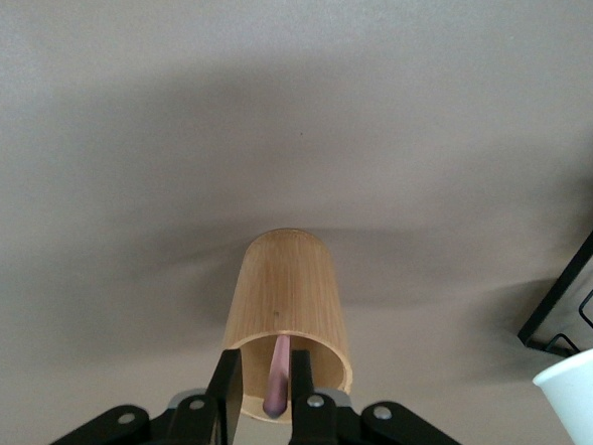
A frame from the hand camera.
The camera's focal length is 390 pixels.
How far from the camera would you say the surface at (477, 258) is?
around 13.4 inches
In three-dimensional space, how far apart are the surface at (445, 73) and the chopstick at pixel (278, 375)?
around 9.0 inches
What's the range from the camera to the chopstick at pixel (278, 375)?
around 7.1 inches
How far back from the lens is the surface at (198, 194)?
around 12.4 inches
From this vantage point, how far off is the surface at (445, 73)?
around 10.8 inches
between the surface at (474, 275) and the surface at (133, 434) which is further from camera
the surface at (474, 275)
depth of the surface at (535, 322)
around 14.3 inches
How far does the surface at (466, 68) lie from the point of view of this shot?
around 10.8 inches
